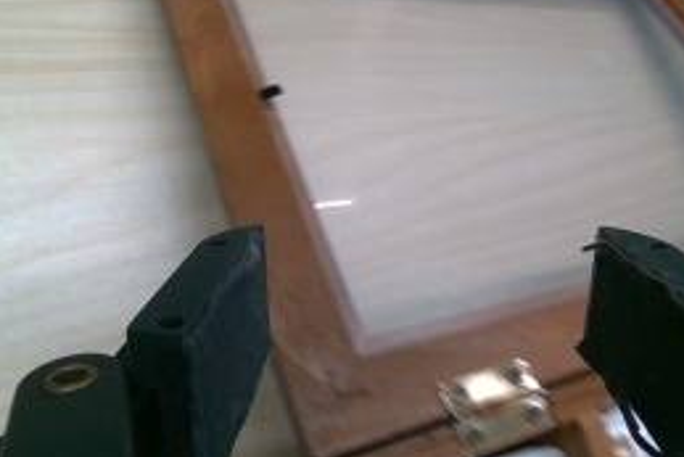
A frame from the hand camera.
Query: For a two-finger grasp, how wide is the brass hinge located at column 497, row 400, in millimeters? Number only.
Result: 17
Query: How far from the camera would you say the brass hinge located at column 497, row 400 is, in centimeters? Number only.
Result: 12.6
